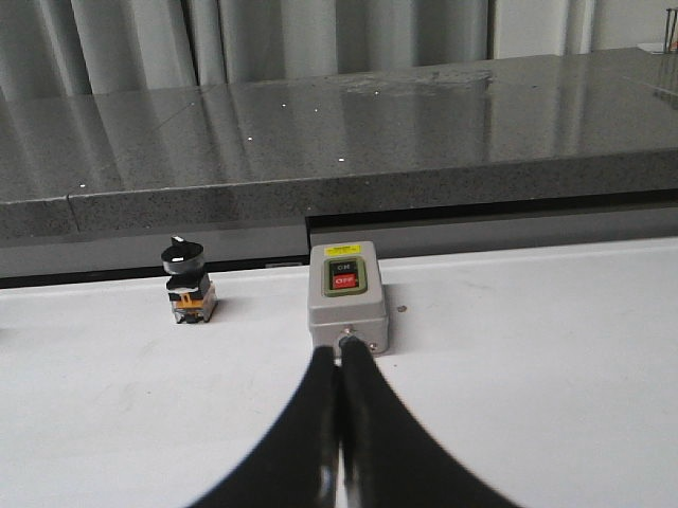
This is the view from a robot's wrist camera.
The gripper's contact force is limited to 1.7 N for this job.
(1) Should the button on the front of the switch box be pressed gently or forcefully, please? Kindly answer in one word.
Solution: Gently
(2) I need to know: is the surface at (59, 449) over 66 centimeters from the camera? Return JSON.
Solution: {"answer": false}
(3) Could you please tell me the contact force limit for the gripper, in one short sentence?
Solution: The contact force limit is 1.7 N.
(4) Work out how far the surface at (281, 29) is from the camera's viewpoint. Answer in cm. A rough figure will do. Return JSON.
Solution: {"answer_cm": 110}
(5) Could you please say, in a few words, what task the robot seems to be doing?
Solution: Reaching towards a switch box
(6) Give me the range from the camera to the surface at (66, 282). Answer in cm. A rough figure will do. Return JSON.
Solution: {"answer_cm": 55}
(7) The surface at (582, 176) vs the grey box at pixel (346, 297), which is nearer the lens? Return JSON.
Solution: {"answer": "grey box at pixel (346, 297)"}
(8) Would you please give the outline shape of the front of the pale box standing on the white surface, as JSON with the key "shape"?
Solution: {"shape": "rectangle"}
